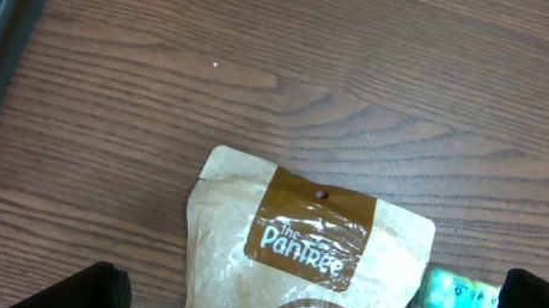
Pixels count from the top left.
The scene depth at pixel x=71, y=79 is 27.4cm.
Pixel x=133, y=148 has a depth from the camera of 26.7cm.
The distance between the camera and pixel x=115, y=260 comes out to 25.6cm.
The distance separating pixel x=71, y=79 and pixel x=322, y=53 is roughly 17.3cm.
Pixel x=481, y=213 is at a depth of 26.0cm.
